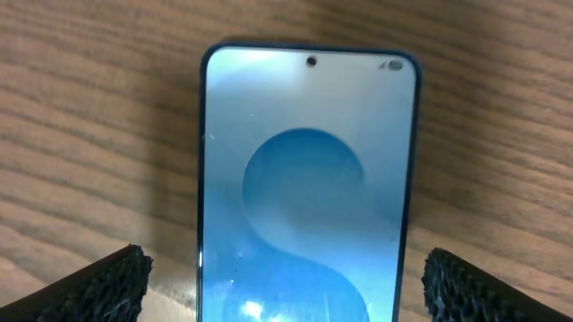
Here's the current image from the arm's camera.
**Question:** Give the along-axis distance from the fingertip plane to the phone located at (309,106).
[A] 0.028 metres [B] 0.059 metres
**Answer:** A

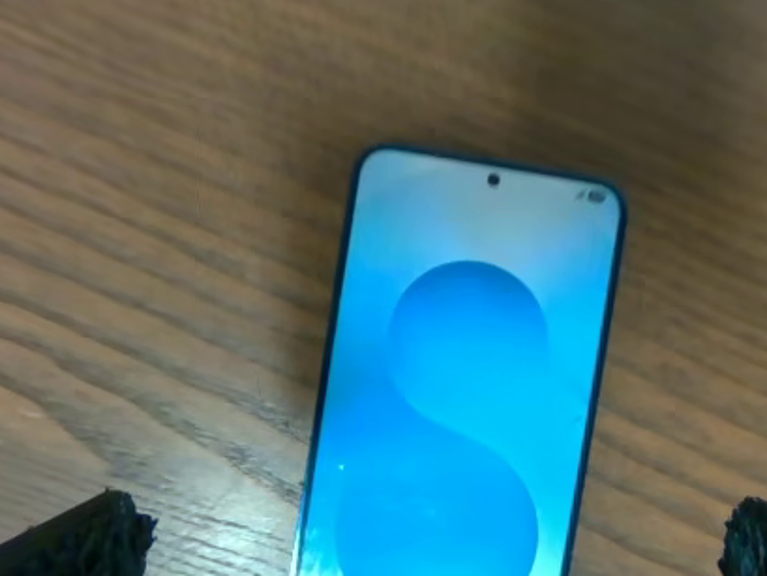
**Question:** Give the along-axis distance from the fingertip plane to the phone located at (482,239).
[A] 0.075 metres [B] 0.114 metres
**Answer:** A

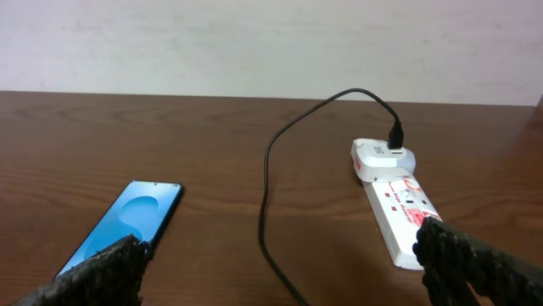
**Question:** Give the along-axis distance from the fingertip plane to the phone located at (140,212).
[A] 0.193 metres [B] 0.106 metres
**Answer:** A

